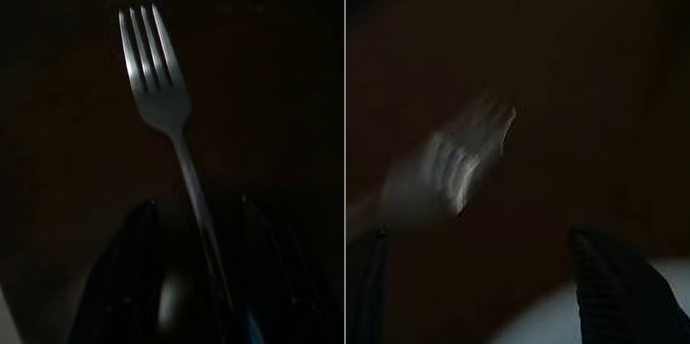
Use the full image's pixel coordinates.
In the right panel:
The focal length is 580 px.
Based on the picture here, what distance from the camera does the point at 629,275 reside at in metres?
0.09

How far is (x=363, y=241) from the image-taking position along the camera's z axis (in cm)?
9.5

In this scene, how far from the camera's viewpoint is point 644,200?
26.9 centimetres

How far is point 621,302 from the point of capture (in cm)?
8.7

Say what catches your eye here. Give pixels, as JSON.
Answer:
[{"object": "fork", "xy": [445, 169]}]

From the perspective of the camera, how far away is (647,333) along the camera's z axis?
0.266 ft

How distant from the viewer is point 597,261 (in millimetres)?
98

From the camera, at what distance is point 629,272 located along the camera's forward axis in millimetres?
94

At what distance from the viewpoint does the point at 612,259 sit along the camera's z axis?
0.10 meters

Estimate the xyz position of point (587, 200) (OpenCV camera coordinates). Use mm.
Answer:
(29, 13, 264)
